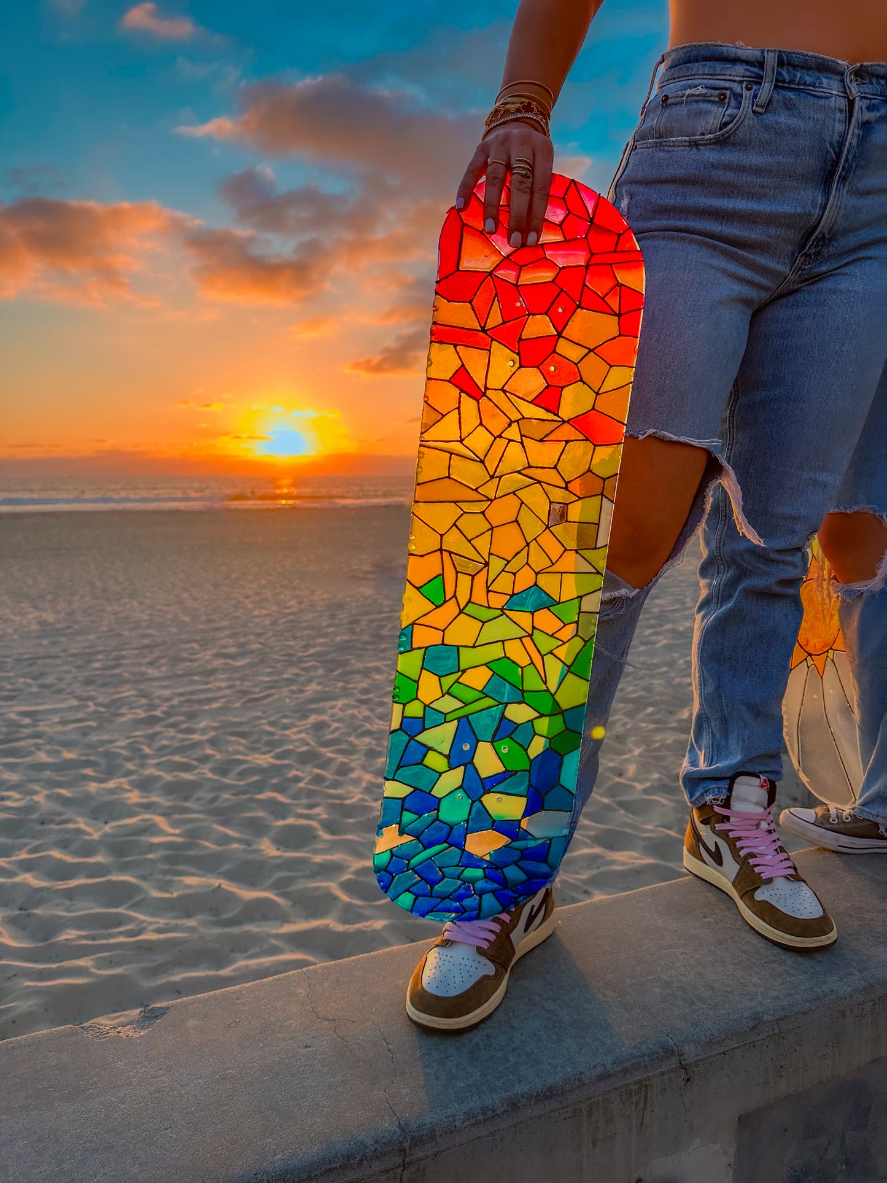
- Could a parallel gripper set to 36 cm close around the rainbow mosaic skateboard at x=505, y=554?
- Yes.
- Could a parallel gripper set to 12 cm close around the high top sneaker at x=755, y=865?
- Yes.
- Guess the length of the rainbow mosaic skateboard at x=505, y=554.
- Roughly 76.6 cm.
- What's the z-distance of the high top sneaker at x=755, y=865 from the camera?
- Roughly 104.5 cm.
